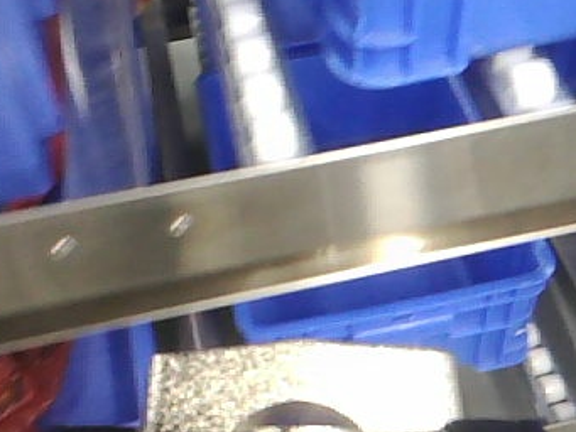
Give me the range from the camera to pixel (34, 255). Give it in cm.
39.4
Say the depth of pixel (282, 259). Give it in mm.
437
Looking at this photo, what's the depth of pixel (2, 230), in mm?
380
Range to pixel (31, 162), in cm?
43.3
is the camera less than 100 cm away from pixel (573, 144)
yes
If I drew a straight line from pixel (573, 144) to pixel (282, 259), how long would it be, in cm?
16.1
